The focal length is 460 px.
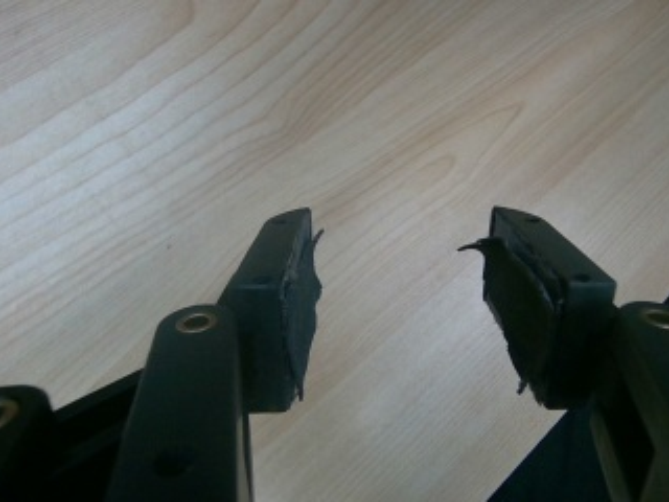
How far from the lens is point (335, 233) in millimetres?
198

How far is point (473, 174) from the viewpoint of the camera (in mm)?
213

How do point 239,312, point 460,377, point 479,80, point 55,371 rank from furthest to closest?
point 479,80
point 460,377
point 55,371
point 239,312

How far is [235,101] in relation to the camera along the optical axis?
0.653ft

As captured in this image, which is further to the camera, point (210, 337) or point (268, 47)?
point (268, 47)

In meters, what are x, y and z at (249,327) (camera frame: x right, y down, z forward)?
(-0.015, 0.014, 0.082)

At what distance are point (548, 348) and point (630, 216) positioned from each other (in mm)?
191

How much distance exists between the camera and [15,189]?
0.595 feet

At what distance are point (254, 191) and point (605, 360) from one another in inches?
5.97

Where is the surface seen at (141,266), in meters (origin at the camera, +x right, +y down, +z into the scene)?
(-0.075, 0.006, 0.184)

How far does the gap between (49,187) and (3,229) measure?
2.2 centimetres

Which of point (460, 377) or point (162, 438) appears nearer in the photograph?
point (162, 438)

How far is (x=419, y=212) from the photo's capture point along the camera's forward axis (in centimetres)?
20.6

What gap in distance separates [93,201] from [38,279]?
0.114 feet

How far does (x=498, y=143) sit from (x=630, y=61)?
100 mm

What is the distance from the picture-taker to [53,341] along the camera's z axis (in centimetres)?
17.6

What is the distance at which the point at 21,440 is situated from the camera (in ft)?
0.188

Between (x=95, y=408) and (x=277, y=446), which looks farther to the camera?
(x=277, y=446)

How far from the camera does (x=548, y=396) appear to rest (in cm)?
8.0

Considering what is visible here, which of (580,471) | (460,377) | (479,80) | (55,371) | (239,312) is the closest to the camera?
(239,312)

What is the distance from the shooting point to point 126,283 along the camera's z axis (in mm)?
183

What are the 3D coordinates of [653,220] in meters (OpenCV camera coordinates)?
(0.169, -0.016, 0.226)
